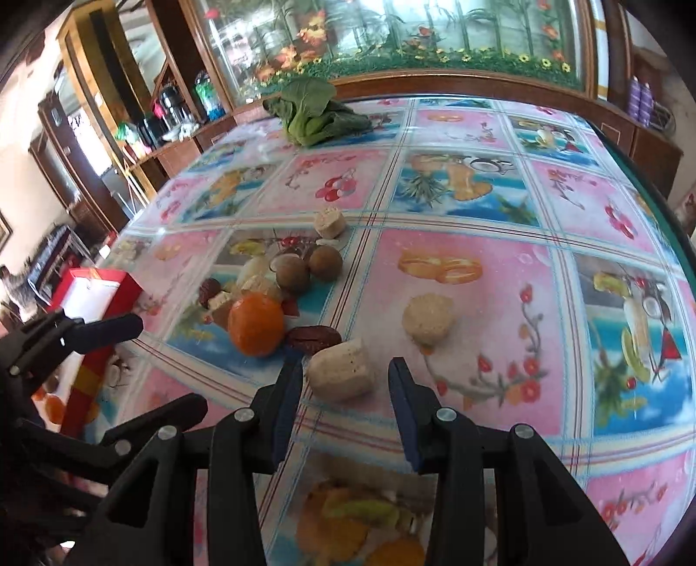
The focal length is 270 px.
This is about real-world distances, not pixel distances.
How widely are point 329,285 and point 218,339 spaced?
0.085 meters

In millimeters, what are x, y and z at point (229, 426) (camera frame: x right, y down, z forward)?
(-35, 40, 69)

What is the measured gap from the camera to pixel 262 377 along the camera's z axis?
14.2 centimetres

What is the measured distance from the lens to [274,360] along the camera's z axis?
0.147 metres

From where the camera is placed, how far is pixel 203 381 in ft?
0.487

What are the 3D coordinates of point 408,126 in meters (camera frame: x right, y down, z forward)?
(0.088, -0.234, 0.313)

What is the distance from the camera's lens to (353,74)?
0.879 m

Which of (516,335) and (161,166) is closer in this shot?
(516,335)

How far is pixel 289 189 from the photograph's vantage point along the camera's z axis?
265 mm

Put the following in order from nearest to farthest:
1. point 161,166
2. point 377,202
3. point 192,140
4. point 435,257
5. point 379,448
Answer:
point 379,448 → point 435,257 → point 377,202 → point 192,140 → point 161,166

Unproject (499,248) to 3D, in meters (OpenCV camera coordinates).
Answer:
(0.103, -0.031, 0.157)

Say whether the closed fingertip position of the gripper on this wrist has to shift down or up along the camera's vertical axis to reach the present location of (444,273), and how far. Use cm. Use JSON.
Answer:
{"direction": "up", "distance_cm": 4.9}

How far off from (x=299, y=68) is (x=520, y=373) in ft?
4.491

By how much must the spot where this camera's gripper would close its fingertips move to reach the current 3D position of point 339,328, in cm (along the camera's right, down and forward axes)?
(-0.4, -1.7, 2.1)

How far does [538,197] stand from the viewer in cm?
17.9

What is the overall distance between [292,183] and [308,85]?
0.520 feet

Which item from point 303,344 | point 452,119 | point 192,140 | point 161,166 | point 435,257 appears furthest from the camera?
point 161,166

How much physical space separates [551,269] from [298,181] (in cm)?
25.2

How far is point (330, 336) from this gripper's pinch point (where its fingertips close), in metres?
0.018

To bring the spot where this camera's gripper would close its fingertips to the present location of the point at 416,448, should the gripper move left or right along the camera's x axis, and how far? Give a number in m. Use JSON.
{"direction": "right", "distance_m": 0.020}

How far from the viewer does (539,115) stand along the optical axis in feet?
0.892

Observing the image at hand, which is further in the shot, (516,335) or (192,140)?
(192,140)

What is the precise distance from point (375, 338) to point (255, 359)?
72mm

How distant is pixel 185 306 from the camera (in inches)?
7.69

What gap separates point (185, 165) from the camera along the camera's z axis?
1.253m

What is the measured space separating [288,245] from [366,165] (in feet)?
0.425

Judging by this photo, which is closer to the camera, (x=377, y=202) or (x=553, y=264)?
(x=553, y=264)
